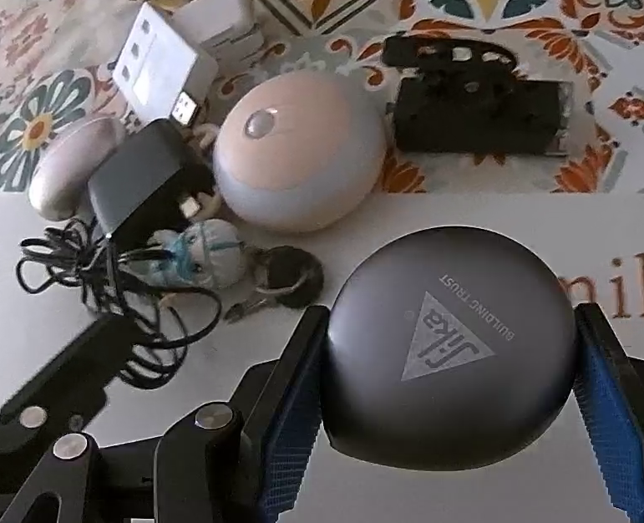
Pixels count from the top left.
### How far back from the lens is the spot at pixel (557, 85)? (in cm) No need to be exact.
17 centimeters

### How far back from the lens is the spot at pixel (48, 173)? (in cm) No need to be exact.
23 centimeters

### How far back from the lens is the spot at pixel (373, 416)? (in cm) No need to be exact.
10 centimeters

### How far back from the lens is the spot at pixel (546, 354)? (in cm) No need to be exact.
9 centimeters

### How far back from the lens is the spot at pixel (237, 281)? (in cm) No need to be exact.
20 centimeters

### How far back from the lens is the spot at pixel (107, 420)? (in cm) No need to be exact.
21 centimeters

